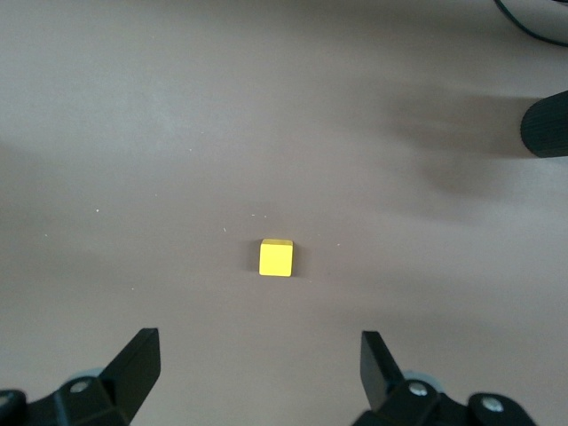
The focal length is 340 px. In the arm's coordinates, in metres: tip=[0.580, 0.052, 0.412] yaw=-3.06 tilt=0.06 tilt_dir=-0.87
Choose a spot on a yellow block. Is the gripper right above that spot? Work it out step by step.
Yellow block: pixel (275, 250)
Spot straight below the gripper: (285, 232)
Error right in the image ≈ -0.015 m
Error up in the image ≈ -0.021 m
Image right, in the arm's axes = (cos(yaw), sin(yaw)) = (cos(-3.06), sin(-3.06)) = (-0.997, -0.082)
Image up, in the arm's axes = (-sin(yaw), cos(yaw)) = (0.082, -0.997)
Move = error right × image right + error up × image up = -0.015 × (-0.997, -0.082) + (-0.021) × (0.082, -0.997) = (0.013, 0.022) m
Target = tip + move = (0.580, 0.052) + (0.013, 0.022) = (0.593, 0.074) m
Distance to move = √(0.013² + 0.022²) = 0.026 m
Lined up (within 0.02 m)? 0.026 ≥ 0.02, so no
